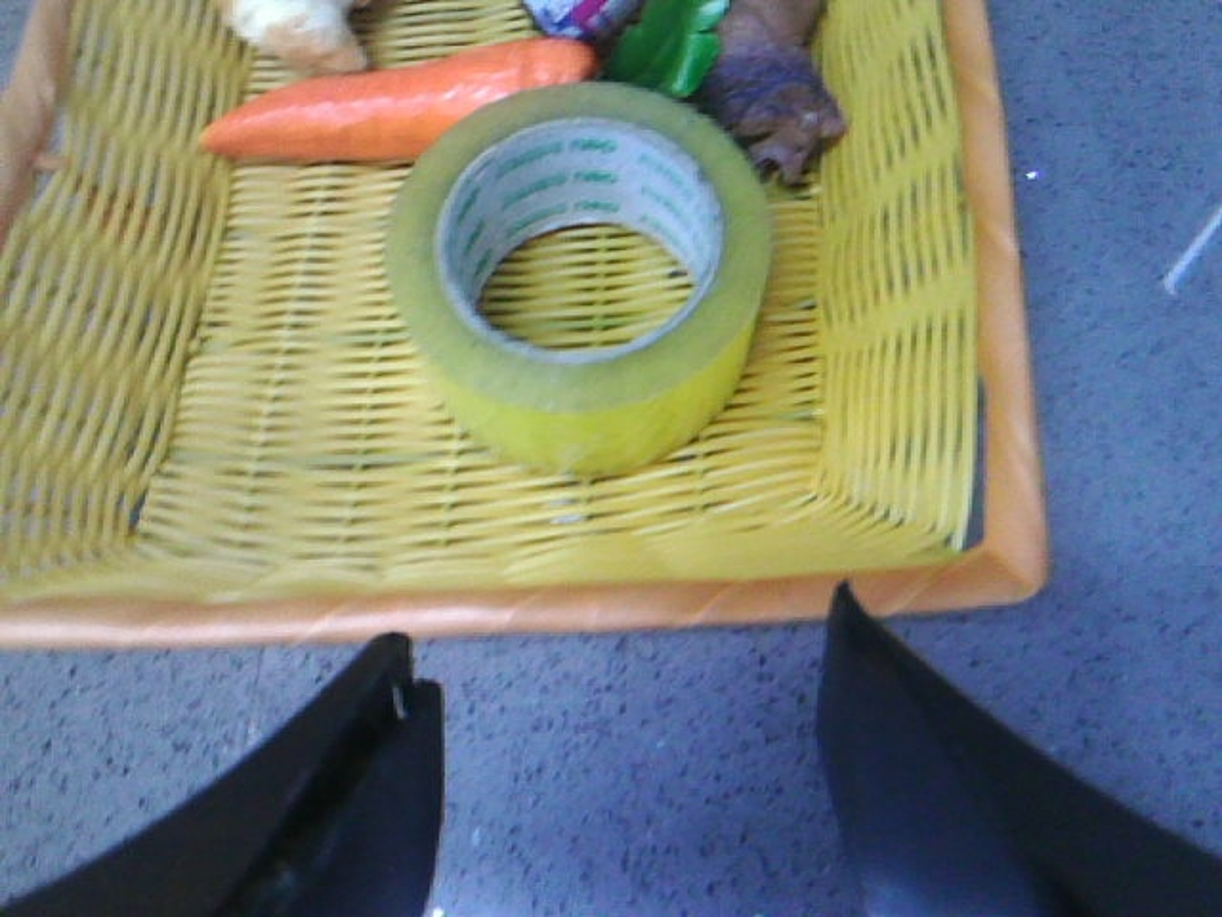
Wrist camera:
Question: i wonder if the tape located at [503, 182] is wider than 10 inches
Reply YES or NO.
Answer: NO.

Question: Measure the carrot located at [375, 115] to the yellow basket located at [235, 467], straight line. Measure in inches. Reply in plain English.
Answer: Estimated: 5.0 inches.

Question: If I'm looking through this camera, how far away is the tape located at [503, 182] in inches? Reply in plain English.
Answer: Looks like 11.5 inches.

